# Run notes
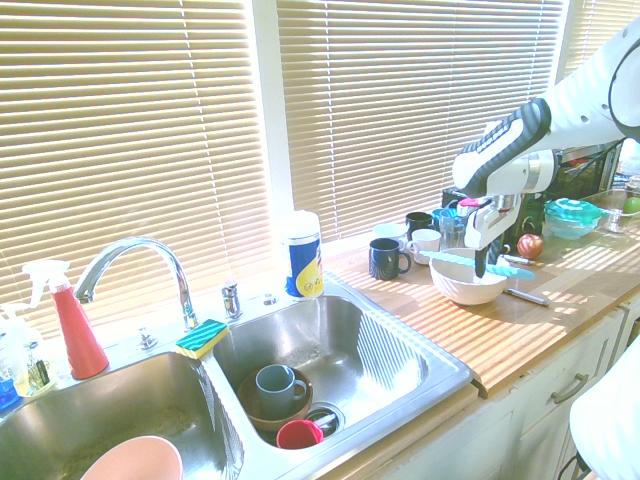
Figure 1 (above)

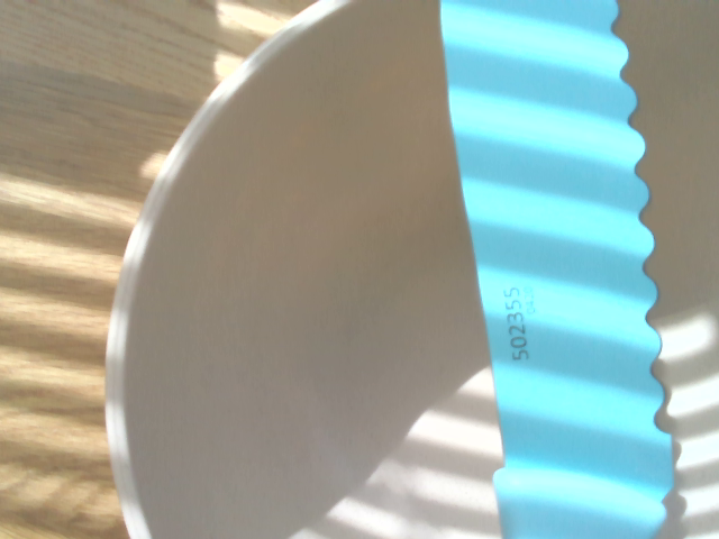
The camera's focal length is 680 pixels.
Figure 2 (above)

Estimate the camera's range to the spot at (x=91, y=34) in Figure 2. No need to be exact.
24 cm.
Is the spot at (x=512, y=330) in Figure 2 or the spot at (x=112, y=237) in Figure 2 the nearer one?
The spot at (x=512, y=330) in Figure 2, by the look of it.
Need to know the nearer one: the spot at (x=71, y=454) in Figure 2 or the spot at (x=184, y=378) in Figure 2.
The spot at (x=184, y=378) in Figure 2 is closer.
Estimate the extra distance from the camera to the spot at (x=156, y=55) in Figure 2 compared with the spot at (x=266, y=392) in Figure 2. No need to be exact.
Around 4 cm, I think.
